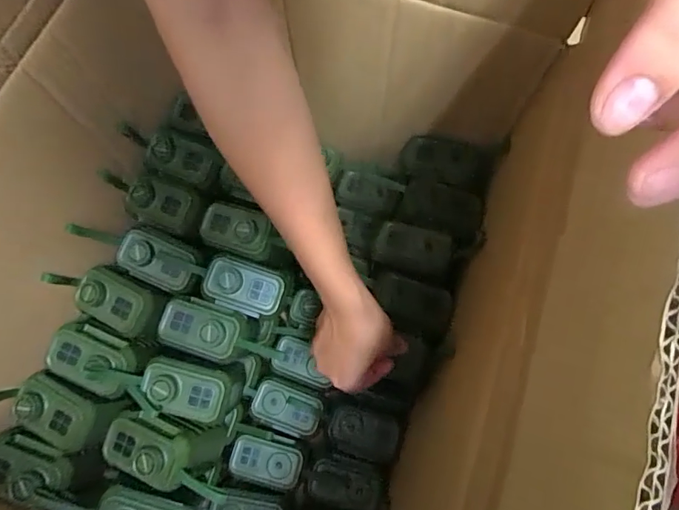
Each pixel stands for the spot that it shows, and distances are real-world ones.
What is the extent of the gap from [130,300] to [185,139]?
18.6 centimetres

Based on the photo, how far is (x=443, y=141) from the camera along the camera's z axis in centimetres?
53.5

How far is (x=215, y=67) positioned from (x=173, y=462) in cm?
35.5

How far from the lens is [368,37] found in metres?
0.45

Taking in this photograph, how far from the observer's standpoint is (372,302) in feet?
1.24

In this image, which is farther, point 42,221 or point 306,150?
point 42,221

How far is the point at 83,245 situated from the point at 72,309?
0.07 meters

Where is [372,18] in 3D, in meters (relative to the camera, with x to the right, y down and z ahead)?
(0.030, -0.210, 0.424)

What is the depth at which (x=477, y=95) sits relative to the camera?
0.47m

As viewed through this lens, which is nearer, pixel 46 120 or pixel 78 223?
pixel 46 120

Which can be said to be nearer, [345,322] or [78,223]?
[345,322]

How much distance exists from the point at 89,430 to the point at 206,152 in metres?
0.31

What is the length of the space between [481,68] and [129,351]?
0.44 metres

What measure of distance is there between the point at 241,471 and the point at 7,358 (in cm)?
26.0

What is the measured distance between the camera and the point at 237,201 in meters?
0.53

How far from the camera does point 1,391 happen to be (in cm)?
45.8

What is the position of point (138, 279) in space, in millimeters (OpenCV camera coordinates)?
(-215, 26, 512)

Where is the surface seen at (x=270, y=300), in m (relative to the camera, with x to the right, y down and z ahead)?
(-0.073, 0.048, 0.501)

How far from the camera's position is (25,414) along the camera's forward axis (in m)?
0.46

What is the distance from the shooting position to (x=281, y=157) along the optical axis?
0.30 metres

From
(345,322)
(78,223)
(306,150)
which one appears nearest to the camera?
(306,150)

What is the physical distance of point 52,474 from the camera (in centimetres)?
44.4

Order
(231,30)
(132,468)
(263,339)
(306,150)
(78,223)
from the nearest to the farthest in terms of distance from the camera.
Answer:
(231,30), (306,150), (132,468), (78,223), (263,339)
